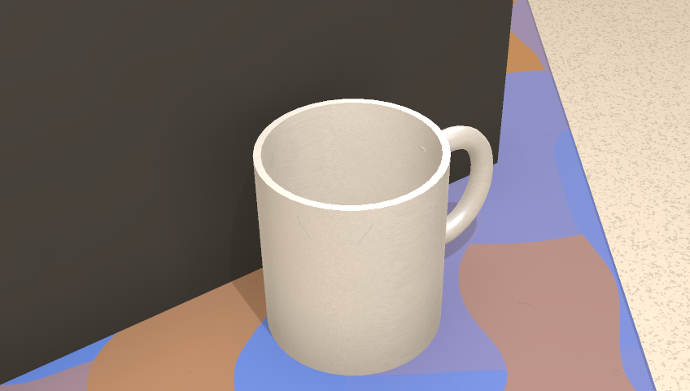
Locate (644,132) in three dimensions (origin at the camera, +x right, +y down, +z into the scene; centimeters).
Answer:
(55.9, -11.8, 179.7)

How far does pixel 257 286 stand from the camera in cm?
43.8

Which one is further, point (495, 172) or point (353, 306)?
point (495, 172)

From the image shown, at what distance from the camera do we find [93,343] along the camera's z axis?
410mm

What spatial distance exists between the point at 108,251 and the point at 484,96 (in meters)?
0.20

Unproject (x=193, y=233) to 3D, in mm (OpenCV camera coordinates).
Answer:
(-65, 16, 412)

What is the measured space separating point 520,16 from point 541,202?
0.21 meters

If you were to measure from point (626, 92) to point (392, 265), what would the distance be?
5.445 feet

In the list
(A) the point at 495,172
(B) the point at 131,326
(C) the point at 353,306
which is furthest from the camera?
(A) the point at 495,172

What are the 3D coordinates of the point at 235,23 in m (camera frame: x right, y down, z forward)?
(-0.042, -0.066, 0.371)

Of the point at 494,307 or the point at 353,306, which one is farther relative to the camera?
the point at 494,307

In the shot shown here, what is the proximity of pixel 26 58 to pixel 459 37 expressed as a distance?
0.20m

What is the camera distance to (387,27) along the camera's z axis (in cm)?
41.8

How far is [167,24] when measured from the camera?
1.161 feet

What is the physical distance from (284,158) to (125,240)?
0.07m

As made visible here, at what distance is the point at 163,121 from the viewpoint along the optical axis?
0.37 meters

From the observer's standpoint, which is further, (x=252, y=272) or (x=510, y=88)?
(x=510, y=88)

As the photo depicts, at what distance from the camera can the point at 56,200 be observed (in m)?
0.36

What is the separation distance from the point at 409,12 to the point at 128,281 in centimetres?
16.8

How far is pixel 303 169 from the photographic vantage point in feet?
1.35

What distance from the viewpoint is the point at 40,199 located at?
14.16 inches

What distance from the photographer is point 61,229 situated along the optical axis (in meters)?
0.37

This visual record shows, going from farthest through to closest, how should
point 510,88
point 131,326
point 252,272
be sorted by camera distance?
point 510,88 > point 252,272 > point 131,326
